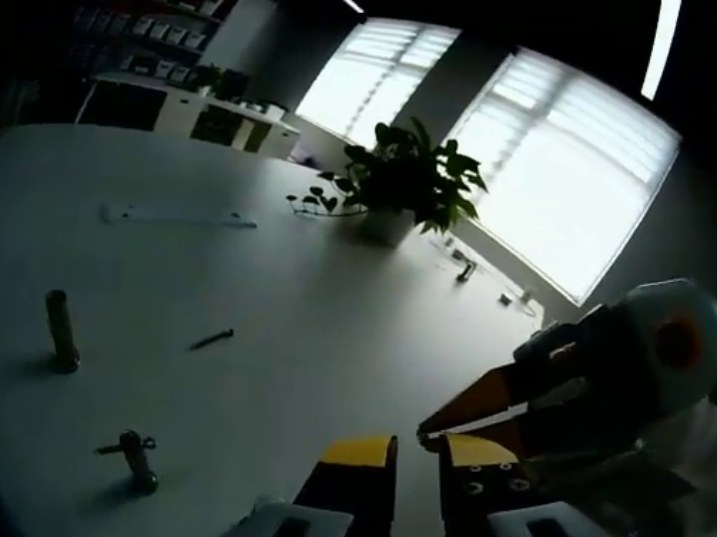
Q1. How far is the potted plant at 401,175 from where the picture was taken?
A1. about 0.767 metres

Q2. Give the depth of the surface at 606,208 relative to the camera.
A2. about 1.655 metres

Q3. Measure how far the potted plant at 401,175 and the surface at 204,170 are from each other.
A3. about 0.507 metres

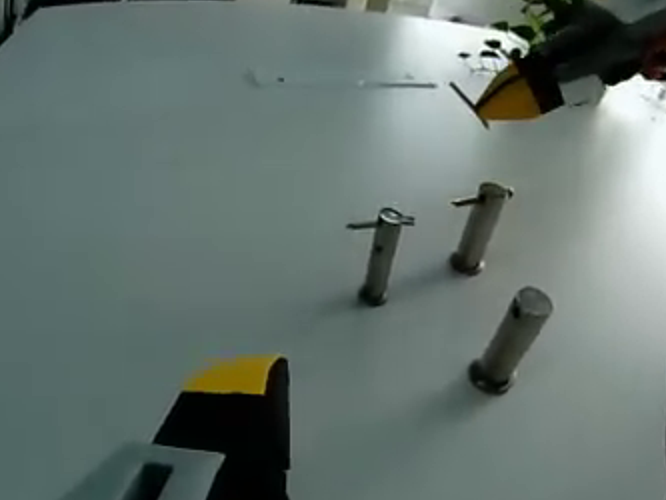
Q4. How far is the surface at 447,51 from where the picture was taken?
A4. about 0.828 metres

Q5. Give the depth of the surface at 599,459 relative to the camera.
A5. about 0.175 metres

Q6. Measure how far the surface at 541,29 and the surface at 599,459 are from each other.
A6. about 0.846 metres

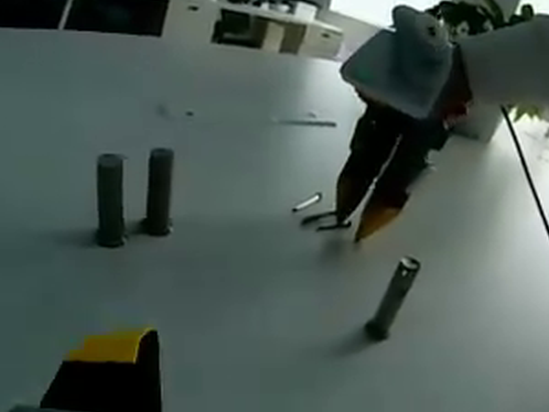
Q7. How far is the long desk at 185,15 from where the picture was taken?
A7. about 2.588 metres

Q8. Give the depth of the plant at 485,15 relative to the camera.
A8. about 0.705 metres

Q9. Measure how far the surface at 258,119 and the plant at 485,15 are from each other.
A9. about 0.592 metres

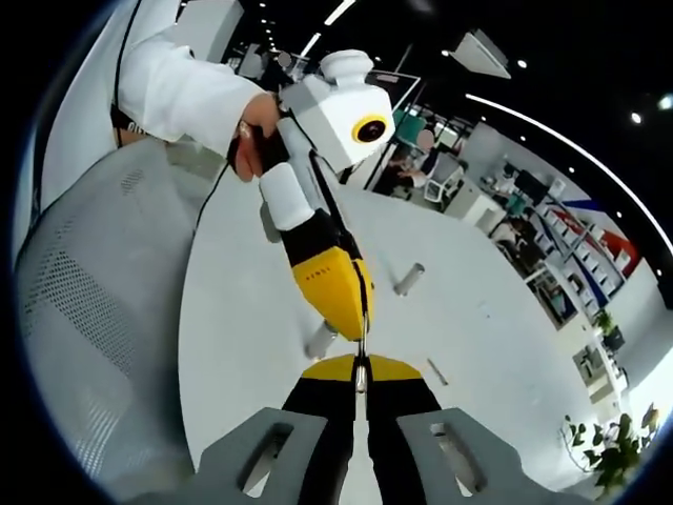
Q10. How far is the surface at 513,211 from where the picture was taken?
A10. about 3.040 metres

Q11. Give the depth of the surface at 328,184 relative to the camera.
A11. about 0.154 metres

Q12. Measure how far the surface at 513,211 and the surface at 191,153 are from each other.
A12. about 4.239 metres

